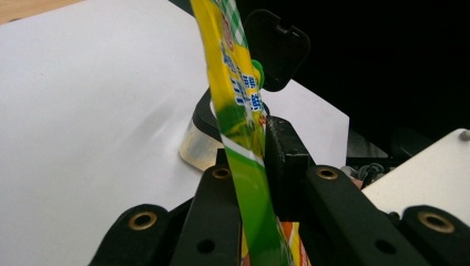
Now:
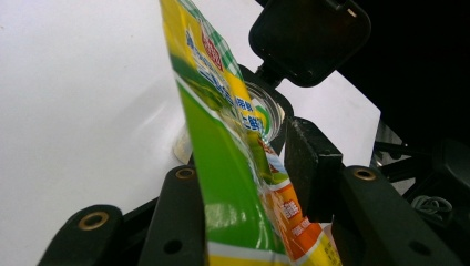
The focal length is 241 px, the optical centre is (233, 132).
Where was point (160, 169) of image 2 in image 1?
[170, 168]
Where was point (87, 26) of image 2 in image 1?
[103, 68]
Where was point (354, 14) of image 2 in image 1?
[297, 35]
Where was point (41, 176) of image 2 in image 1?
[79, 177]
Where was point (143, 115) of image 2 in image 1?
[152, 130]
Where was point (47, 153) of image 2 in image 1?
[81, 160]
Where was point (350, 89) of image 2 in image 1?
[319, 101]
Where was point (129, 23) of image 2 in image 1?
[134, 64]
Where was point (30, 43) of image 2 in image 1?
[63, 83]
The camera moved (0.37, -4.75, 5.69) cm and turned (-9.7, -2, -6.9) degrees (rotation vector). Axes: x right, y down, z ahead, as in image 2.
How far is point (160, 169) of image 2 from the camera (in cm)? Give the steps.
Same point in image 1: (170, 168)
Lens distortion: small
Corrected for the turn = (170, 168) rotated by (9.7, 2, 6.9) degrees = (178, 120)
Parallax in y = 120 - 169 = -49 px
Pixels from centre = 120 - 132 = -12 px
Depth = (focal length * move down - pixels from centre * move ahead) / parallax = (241 * (-4.75) - (-12) * 5.69) / (-49) = (-1144.75 - (-68.28)) / (-49) = -1076.47 / (-49) = 22.0 cm
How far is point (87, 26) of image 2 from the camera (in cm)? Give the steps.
Same point in image 1: (103, 68)
Lens distortion: small
Corrected for the turn = (103, 68) rotated by (9.7, 2, 6.9) degrees = (117, 8)
Parallax in x = 117 - 87 = 30 px
Pixels from centre = 117 - 233 = -116 px
Depth = (focal length * move right - pixels from centre * move ahead) / parallax = (241 * 0.37 - (-116) * 5.69) / 30 = (89.17 - (-660.04)) / 30 = 749.21 / 30 = 25.0 cm
